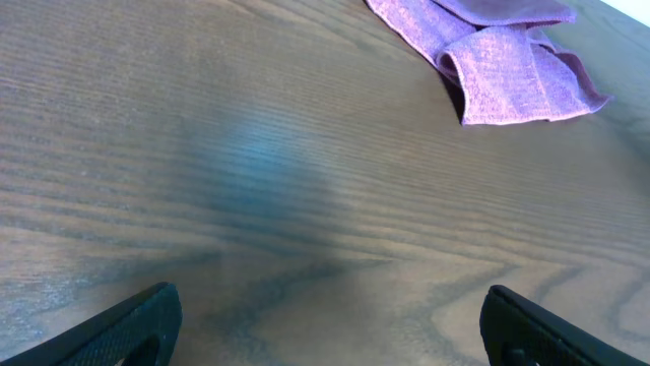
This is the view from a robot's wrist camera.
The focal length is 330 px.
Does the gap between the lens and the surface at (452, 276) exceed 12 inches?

No.

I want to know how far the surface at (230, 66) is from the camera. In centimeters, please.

22.0 centimeters from the camera.

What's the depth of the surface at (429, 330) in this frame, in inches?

Approximately 7.9 inches.

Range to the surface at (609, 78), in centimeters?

That's 48.6 centimeters.

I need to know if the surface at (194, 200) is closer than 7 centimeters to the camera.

No.

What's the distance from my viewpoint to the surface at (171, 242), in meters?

The camera is 0.163 meters from the surface at (171, 242).

